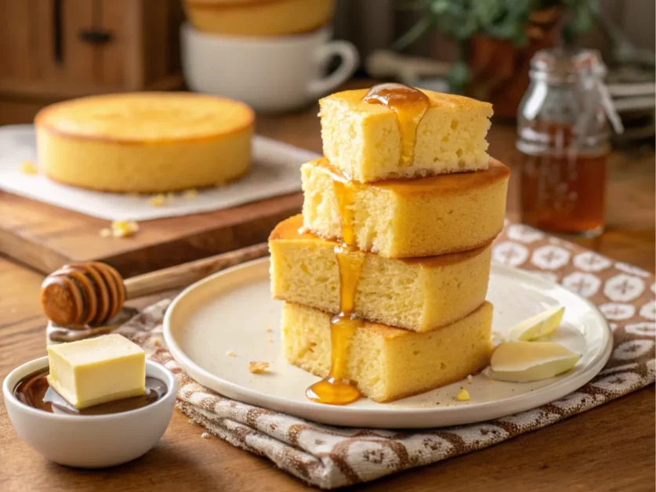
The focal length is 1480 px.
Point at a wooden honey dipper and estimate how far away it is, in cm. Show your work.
Position in the image: (113, 291)
Opposite edges: (41, 304), (266, 252)
Apparent size = √((266 − 41)² + (304 − 252)²) = 231 px
Actual size ≈ 12.3 cm
Distance from the camera = focal length × actual size / apparent size = 1480 × 12.3 / 231 = 78.8 cm
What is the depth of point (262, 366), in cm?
74.4
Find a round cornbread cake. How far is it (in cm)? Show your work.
Position in the image: (146, 141)
Opposite edges: (38, 142), (251, 138)
Apparent size = √((251 − 38)² + (142 − 138)²) = 213 px
Actual size ≈ 14.6 cm
Distance from the camera = focal length × actual size / apparent size = 1480 × 14.6 / 213 = 101.4 cm
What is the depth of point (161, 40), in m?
1.310
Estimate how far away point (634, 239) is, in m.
0.976
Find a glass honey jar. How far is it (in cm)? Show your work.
Position in the image: (565, 142)
Opposite edges: (563, 233), (567, 52)
Apparent size = √((567 − 563)² + (233 − 52)²) = 181 px
Actual size ≈ 11.9 cm
Distance from the camera = focal length × actual size / apparent size = 1480 × 11.9 / 181 = 97.3 cm
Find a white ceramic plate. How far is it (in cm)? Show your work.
Position in the image: (283, 389)
Opposite edges: (167, 342), (606, 358)
Apparent size = √((606 − 167)² + (358 − 342)²) = 439 px
Actual size ≈ 22.7 cm
Distance from the camera = focal length × actual size / apparent size = 1480 × 22.7 / 439 = 76.5 cm
